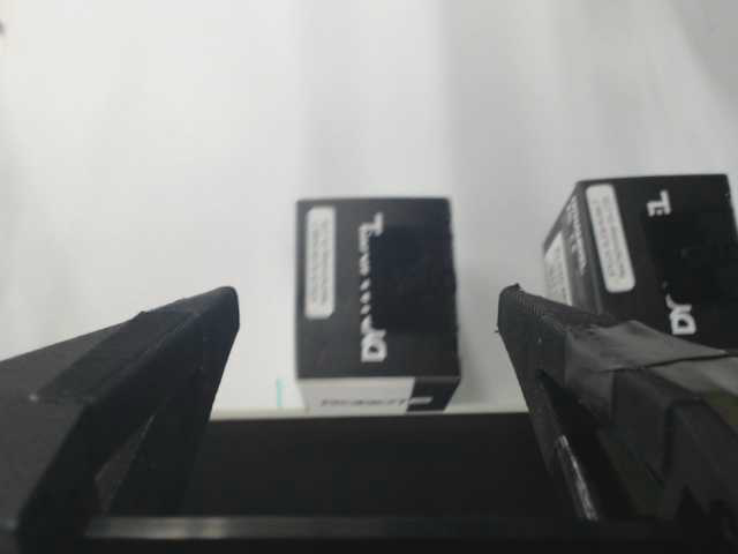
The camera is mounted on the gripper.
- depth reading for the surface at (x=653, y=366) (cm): 10.0
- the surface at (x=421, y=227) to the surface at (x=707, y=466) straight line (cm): 16.0
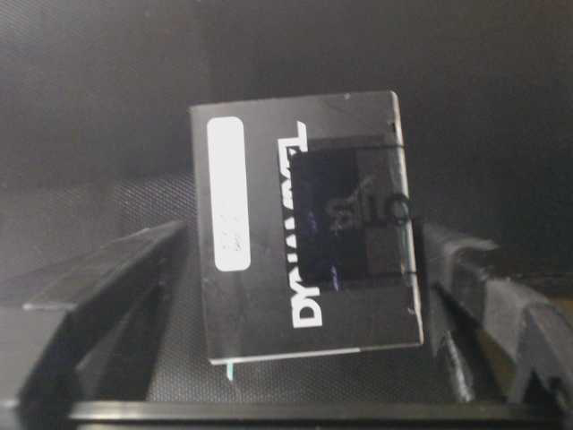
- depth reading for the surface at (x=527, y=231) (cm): 18.3
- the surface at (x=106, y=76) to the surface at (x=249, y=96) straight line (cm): 4.7
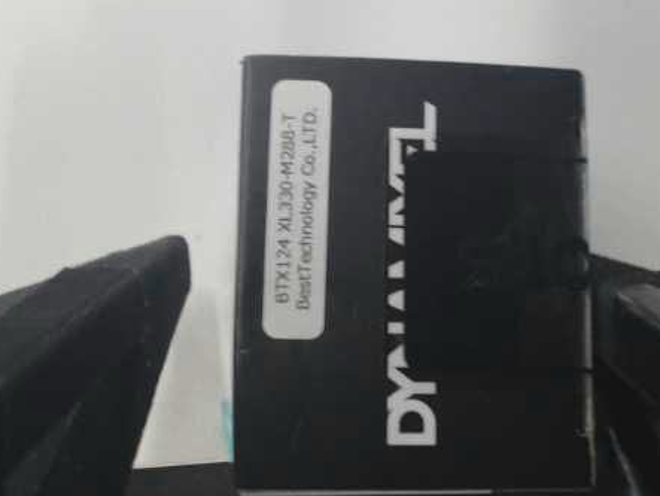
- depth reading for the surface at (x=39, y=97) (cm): 19.0
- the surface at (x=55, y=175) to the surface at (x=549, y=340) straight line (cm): 10.2
